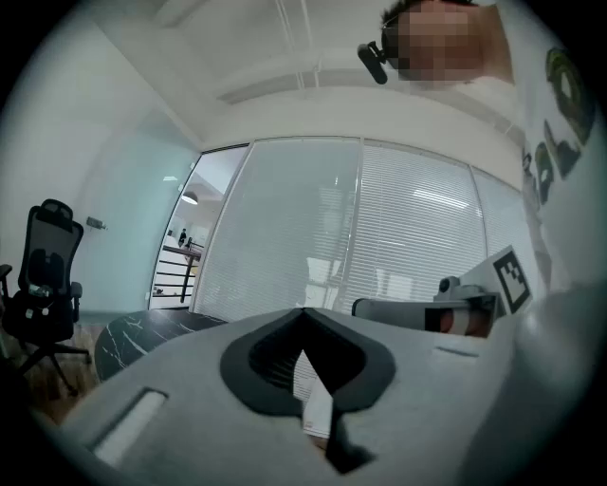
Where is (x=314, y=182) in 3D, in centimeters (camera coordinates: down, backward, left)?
(-45.2, -105.4, -8.2)

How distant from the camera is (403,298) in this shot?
0.735m

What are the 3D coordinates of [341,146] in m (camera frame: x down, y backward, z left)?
(-0.830, -1.100, -0.334)

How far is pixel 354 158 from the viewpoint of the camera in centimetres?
104.7

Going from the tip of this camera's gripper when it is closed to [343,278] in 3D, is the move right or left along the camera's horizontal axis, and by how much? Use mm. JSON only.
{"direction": "right", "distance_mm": 236}

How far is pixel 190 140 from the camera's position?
52.63 inches

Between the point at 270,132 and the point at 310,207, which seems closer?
the point at 310,207

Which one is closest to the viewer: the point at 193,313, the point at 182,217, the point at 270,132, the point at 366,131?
the point at 193,313

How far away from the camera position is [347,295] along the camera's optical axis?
0.811 metres

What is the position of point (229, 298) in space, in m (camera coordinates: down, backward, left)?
(0.426, -0.953, 0.555)

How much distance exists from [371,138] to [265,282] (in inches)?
59.06

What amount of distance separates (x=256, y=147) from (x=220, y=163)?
743mm

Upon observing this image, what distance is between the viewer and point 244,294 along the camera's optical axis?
939mm

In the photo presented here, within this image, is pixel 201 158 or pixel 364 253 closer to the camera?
pixel 364 253

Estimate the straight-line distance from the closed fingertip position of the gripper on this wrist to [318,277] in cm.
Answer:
78.9

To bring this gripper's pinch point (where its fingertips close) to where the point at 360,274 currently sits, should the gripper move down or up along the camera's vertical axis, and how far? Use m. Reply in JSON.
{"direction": "down", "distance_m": 0.151}

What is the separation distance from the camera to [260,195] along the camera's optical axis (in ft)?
3.692

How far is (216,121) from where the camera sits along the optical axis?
136.4cm

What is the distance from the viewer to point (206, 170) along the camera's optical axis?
5.922 ft

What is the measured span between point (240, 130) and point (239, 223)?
4.046ft

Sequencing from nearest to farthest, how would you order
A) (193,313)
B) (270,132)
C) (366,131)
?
(193,313) < (366,131) < (270,132)

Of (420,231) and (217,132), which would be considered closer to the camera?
(420,231)

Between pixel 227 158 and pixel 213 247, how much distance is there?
1.238 m

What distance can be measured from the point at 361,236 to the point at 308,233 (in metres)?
0.350

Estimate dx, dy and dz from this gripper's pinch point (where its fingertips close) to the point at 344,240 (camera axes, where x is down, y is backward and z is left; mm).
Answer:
(-58, -792, -256)

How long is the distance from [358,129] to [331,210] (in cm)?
83.7

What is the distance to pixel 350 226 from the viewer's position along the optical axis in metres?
0.918
